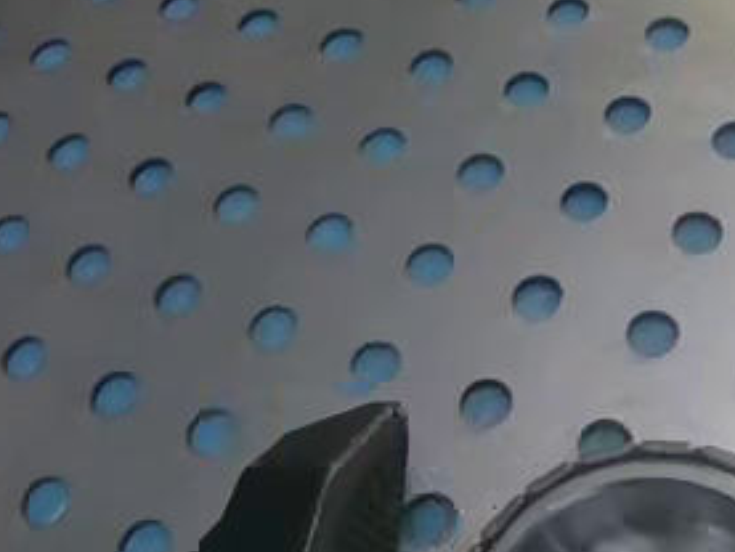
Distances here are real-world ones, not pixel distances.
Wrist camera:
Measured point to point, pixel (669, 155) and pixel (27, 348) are 3.4 inches apart.
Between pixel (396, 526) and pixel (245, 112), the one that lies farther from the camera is pixel (245, 112).
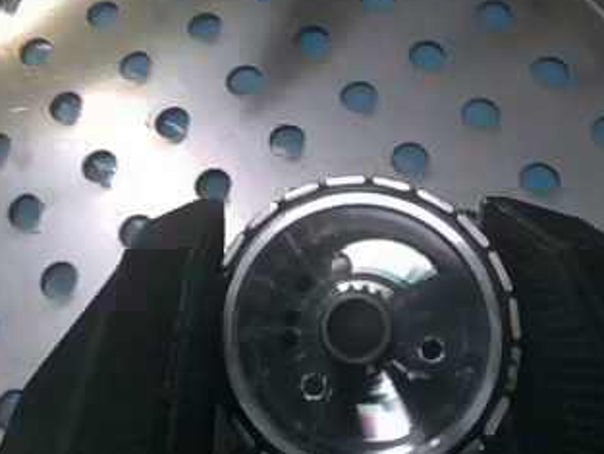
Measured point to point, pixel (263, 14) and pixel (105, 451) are 3.8 inches apart.
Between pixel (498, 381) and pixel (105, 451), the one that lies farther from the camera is pixel (498, 381).
